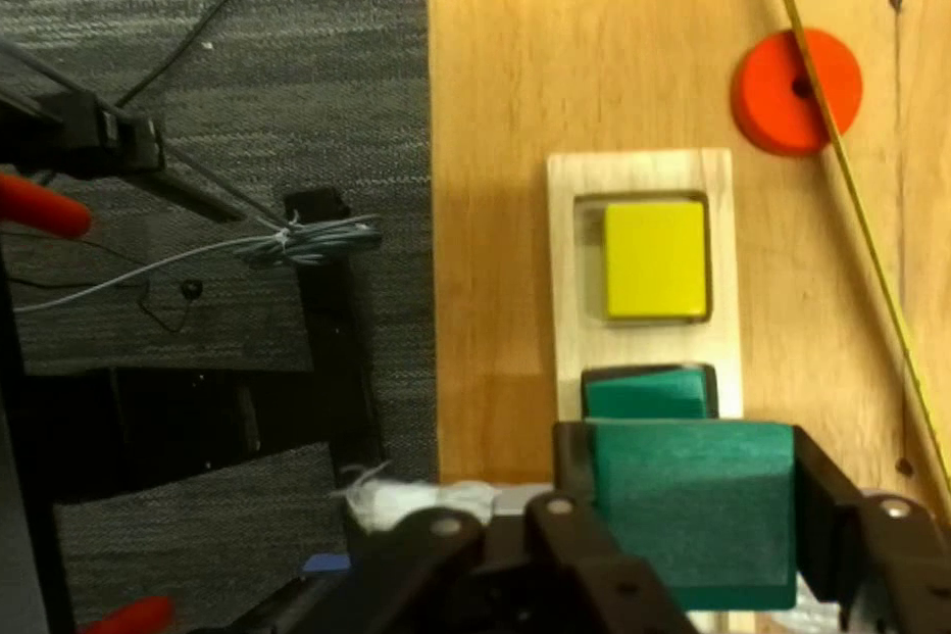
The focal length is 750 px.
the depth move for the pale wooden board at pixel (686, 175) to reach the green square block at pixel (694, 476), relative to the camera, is closer
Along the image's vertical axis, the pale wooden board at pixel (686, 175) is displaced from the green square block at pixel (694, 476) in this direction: up.
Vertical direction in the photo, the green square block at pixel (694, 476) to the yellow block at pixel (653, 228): up.
